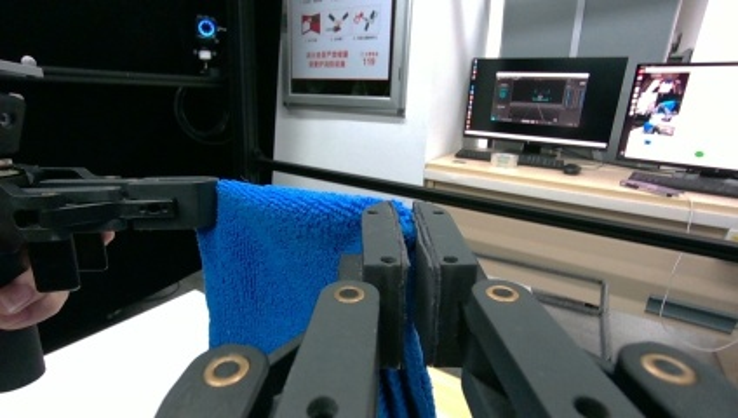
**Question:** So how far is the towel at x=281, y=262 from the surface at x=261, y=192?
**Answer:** 34 mm

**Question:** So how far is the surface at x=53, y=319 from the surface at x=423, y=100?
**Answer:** 1517 mm

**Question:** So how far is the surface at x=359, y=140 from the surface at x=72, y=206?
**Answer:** 1500 mm

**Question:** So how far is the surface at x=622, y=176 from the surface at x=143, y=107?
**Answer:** 1769 mm

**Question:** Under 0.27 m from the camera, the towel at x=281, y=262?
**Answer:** yes

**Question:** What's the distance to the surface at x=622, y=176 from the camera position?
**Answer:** 1386 mm

